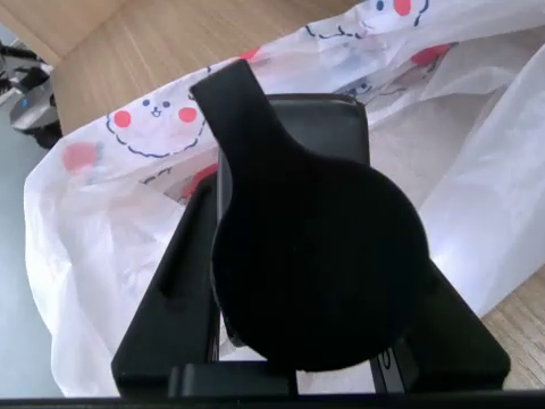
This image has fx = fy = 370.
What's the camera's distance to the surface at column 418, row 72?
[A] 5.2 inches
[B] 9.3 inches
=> B
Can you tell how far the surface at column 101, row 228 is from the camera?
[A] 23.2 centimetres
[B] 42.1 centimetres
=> A
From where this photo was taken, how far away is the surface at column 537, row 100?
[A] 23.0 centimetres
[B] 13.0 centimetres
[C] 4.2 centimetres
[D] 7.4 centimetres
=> B
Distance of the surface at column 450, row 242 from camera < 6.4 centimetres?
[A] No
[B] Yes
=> A
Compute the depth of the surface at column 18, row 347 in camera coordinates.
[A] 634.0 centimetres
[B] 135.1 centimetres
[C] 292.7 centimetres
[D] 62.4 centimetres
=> B
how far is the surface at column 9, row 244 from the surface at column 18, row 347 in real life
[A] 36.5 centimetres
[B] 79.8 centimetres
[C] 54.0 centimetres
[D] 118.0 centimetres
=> C
